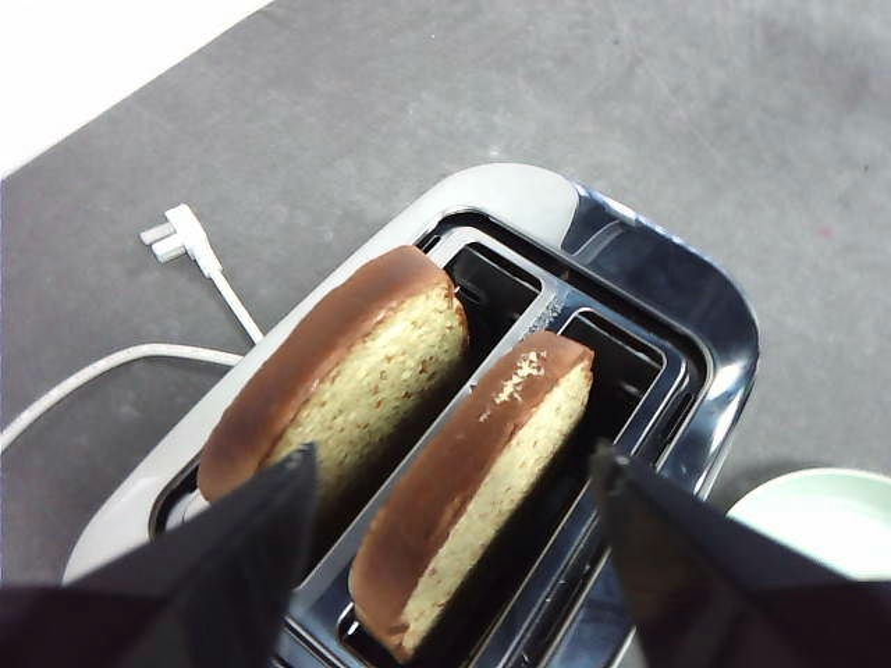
* **camera-to-bread at <462, 487> distance:** 0.151 metres
* **the bread at <462, 487> long side:** 0.094 metres
* **the bread at <462, 487> → the toaster at <539, 253> length:** 0.121 metres
